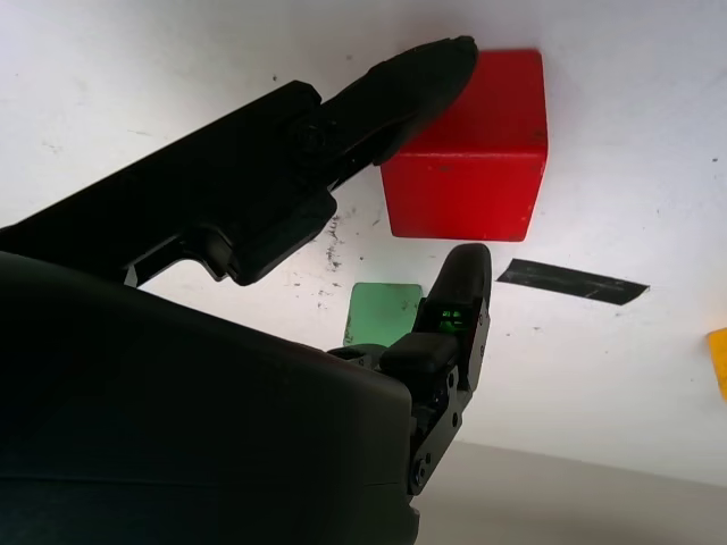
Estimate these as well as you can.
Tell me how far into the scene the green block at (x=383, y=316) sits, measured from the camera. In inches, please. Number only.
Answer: 12
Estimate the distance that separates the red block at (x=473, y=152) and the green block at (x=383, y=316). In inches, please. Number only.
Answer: 7
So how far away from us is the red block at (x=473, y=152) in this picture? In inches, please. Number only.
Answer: 5
